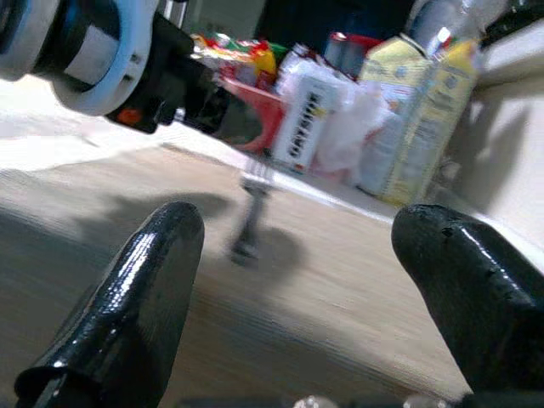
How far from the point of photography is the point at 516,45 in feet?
1.313

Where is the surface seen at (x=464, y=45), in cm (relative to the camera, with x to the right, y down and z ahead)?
(22.7, -18.2, 40.8)

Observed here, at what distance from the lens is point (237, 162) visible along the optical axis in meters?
0.397

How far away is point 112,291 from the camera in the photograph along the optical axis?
0.062 m

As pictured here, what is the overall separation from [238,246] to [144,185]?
0.284 ft

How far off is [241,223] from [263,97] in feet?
0.868

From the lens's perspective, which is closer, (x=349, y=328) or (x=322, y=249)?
(x=349, y=328)

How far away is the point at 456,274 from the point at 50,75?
0.595 feet

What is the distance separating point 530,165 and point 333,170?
212 mm

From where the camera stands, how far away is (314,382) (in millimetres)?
134

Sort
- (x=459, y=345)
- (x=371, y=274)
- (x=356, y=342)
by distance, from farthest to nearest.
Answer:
(x=371, y=274)
(x=356, y=342)
(x=459, y=345)

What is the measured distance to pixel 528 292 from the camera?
0.197ft

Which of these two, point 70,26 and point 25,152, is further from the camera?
point 25,152

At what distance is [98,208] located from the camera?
178mm

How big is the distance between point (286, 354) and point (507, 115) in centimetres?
45.8

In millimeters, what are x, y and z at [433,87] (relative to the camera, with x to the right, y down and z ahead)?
(193, -134, 414)

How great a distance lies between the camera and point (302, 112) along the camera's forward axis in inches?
16.50

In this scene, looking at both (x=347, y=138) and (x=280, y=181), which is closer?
(x=280, y=181)

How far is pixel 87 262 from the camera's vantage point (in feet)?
0.474

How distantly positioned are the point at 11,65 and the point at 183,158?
19.4cm

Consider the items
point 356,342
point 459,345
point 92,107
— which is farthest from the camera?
point 92,107

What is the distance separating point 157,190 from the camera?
9.07 inches

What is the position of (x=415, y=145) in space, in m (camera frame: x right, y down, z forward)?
(0.183, -0.068, 0.444)
